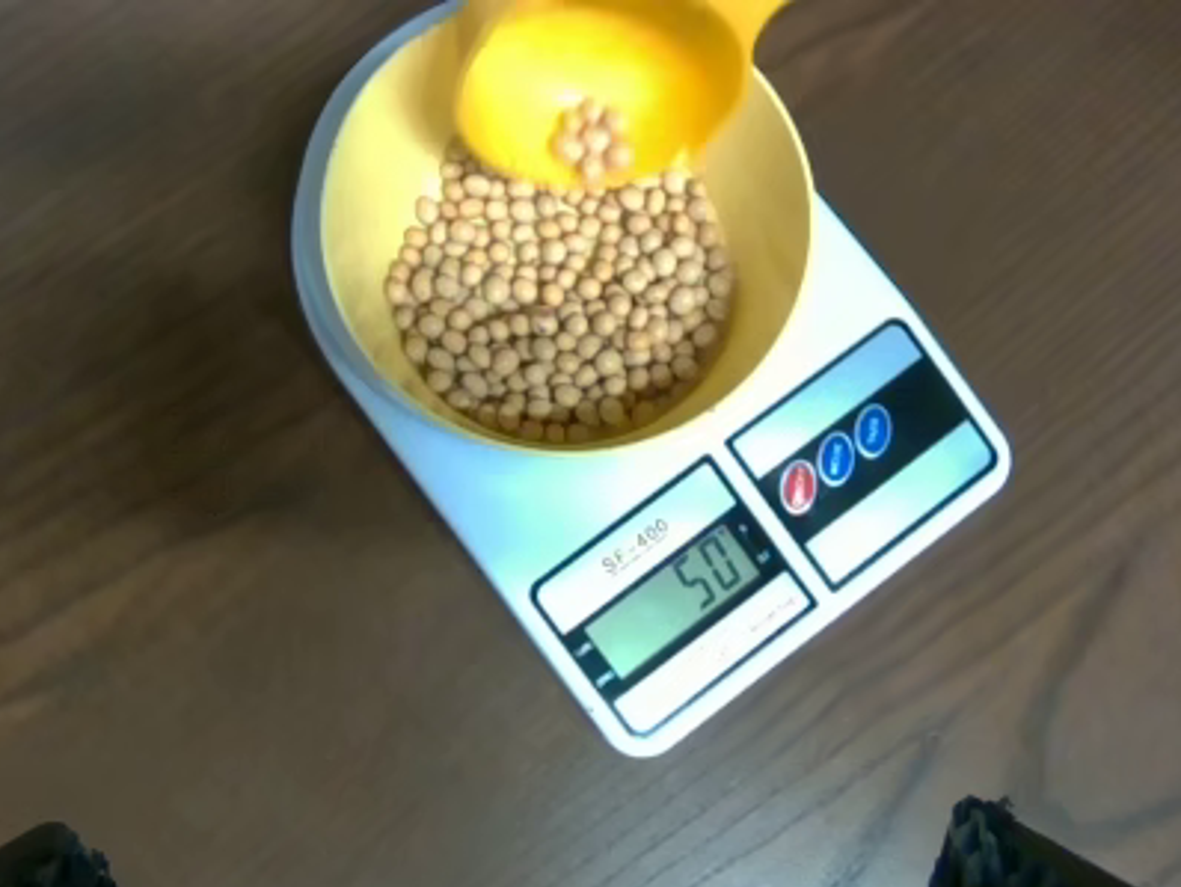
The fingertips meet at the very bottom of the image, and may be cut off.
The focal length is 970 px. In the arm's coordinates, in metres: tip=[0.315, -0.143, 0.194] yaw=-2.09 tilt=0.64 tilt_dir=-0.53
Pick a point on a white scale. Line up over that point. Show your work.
White scale: pixel (678, 550)
Where the gripper would land: (513, 767)
Gap right in the image ≈ 0.048 m
Gap up in the image ≈ 0.064 m
Image right, in the arm's axes = (cos(yaw), sin(yaw)) = (cos(-2.09), sin(-2.09)) = (-0.496, -0.868)
Image up, in the arm's axes = (-sin(yaw), cos(yaw)) = (0.868, -0.496)
Move = gap right * image right + gap up * image up = 0.048 * (-0.496, -0.868) + 0.064 * (0.868, -0.496) = (0.032, -0.073) m
New position = tip + move = (0.315, -0.143) + (0.032, -0.073) = (0.347, -0.216) m
Length of the move = sqrt(0.032^2 + (-0.073)^2) = 0.080 m
Lined up already (within 0.02 m)? 0.080 >= 0.02, so no
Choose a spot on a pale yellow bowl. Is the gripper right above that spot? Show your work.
Pale yellow bowl: pixel (393, 132)
Where the gripper would land: (513, 767)
Gap right in the image ≈ -0.033 m
Gap up in the image ≈ 0.164 m
Image right, in the arm's axes = (cos(yaw), sin(yaw)) = (cos(-2.09), sin(-2.09)) = (-0.496, -0.868)
Image up, in the arm's axes = (-sin(yaw), cos(yaw)) = (0.868, -0.496)
Move = gap right * image right + gap up * image up = -0.033 * (-0.496, -0.868) + 0.164 * (0.868, -0.496) = (0.159, -0.053) m
New position = tip + move = (0.315, -0.143) + (0.159, -0.053) = (0.474, -0.196) m
Length of the move = sqrt(0.159^2 + (-0.053)^2) = 0.168 m
Lined up (within 0.02 m)? 0.168 >= 0.02, so no
